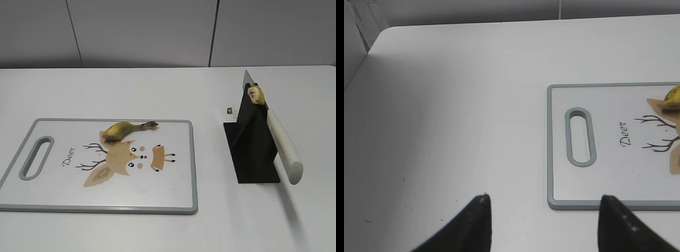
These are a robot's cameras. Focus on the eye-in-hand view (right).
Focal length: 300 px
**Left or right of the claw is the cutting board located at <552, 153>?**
Right.

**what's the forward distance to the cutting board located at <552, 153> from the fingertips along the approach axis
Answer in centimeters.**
Roughly 28.8 cm ahead of the tips.

